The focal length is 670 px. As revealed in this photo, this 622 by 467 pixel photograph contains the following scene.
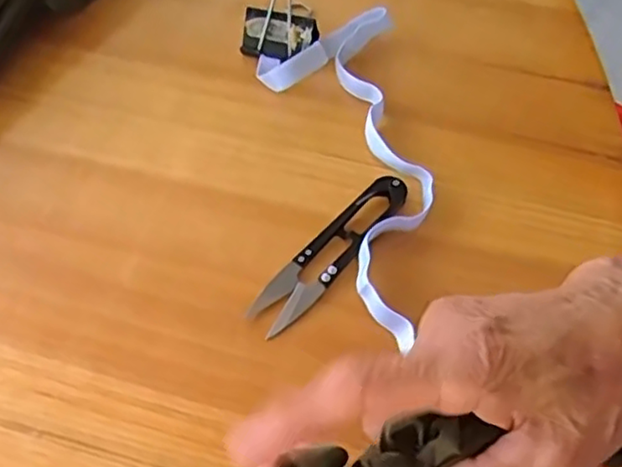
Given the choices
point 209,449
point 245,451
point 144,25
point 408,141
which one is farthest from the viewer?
point 144,25

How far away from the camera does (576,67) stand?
0.39 m

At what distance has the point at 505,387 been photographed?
19.8 centimetres

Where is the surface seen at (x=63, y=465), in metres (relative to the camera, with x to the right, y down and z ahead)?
(-0.104, 0.097, 0.278)

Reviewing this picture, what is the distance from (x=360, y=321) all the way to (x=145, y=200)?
0.426ft

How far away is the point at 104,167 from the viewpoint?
36.2 centimetres

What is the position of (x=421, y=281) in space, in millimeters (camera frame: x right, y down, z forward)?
(54, 24, 328)

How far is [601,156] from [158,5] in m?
0.28

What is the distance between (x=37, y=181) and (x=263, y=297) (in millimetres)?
140

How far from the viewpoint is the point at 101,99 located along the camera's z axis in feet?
1.28

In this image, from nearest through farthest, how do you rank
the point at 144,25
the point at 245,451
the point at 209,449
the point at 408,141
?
the point at 245,451
the point at 209,449
the point at 408,141
the point at 144,25

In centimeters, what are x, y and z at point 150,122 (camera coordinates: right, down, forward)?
(-9.0, -6.1, 37.8)

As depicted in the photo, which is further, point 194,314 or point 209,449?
point 194,314

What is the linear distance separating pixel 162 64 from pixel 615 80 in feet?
4.13

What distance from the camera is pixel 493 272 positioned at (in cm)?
32.4

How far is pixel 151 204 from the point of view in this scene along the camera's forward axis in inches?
13.75

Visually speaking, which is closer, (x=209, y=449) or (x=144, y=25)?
(x=209, y=449)

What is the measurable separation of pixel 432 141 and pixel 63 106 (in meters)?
0.21

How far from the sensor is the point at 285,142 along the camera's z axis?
37.1 cm

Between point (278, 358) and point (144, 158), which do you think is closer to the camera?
point (278, 358)

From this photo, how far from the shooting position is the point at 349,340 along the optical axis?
0.31 metres

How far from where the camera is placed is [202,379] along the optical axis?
0.974ft

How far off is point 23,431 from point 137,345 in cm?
5.9
